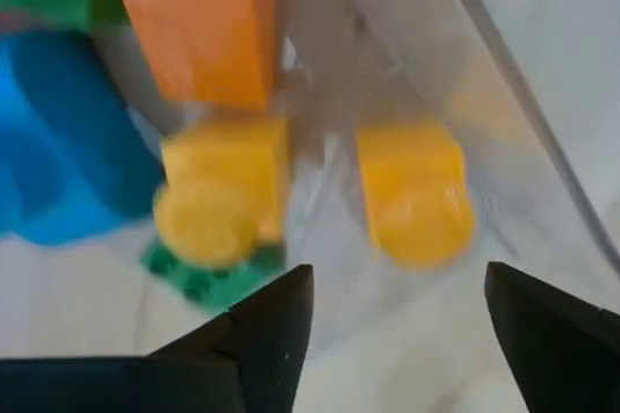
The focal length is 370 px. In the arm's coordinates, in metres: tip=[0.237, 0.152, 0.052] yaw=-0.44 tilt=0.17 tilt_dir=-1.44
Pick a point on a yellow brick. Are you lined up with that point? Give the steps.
Yellow brick: at (435, 241)
Spot straight below the gripper: (376, 194)
Offset right in the picture ~ 0.010 m
Offset up in the picture ~ 0.012 m (measured in the arm's xy plane; from this camera angle, the point appears below the landing spot)
Picture right, in the arm's axes = (cos(yaw), sin(yaw)) = (cos(-0.44), sin(-0.44)) = (0.905, -0.426)
Picture up, in the arm's axes = (-sin(yaw), cos(yaw)) = (0.426, 0.905)
Move = offset right * picture right + offset up * picture up = 0.010 * (0.905, -0.426) + 0.012 * (0.426, 0.905) = (0.014, 0.007) m
Target = tip + move = (0.237, 0.152) + (0.014, 0.007) = (0.251, 0.159) m
Length of the move = sqrt(0.014**2 + 0.007**2) = 0.016 m
Lined up (within 0.02 m)? 0.016 < 0.02, so yes
